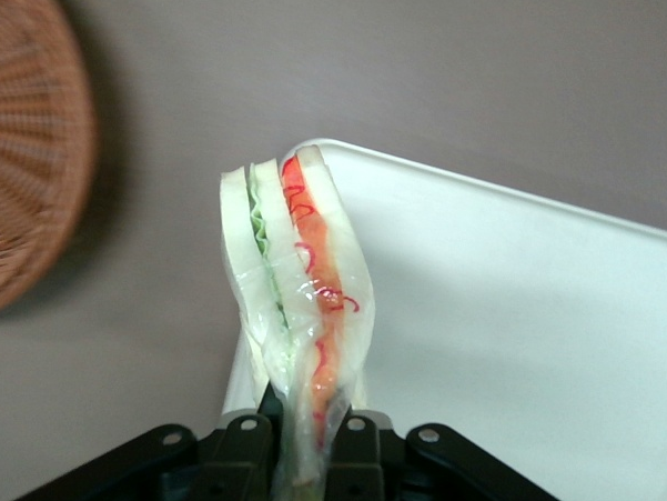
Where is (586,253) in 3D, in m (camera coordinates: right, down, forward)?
(0.188, 0.003, 0.314)

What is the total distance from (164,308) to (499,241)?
26.7 cm

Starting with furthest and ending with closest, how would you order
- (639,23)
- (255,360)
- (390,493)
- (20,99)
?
(20,99)
(639,23)
(255,360)
(390,493)

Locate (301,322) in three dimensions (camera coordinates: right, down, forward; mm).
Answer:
(-10, 22, 133)

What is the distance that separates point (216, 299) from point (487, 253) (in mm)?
213

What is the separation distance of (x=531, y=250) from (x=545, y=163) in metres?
0.064

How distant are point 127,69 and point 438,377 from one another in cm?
33.2

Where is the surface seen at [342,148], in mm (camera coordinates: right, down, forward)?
(7, -75, 316)

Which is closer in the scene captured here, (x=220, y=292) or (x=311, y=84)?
(x=311, y=84)

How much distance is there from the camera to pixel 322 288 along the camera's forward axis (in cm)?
13.8

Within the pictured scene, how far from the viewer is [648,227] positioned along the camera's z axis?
306 millimetres

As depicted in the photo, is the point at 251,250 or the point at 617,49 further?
the point at 617,49

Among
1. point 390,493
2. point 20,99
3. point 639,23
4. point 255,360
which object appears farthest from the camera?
point 20,99

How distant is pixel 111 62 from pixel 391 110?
208 mm

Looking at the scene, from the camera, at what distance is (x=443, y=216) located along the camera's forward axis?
31.8 cm

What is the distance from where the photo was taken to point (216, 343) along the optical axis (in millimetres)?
351

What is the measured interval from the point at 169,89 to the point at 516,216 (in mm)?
273

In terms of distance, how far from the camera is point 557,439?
338 mm

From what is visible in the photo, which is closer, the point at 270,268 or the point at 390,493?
the point at 390,493

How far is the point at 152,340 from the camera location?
35.5 cm

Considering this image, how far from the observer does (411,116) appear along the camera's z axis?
31.0 cm

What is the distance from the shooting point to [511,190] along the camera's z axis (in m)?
0.310

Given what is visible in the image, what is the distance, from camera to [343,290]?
138mm
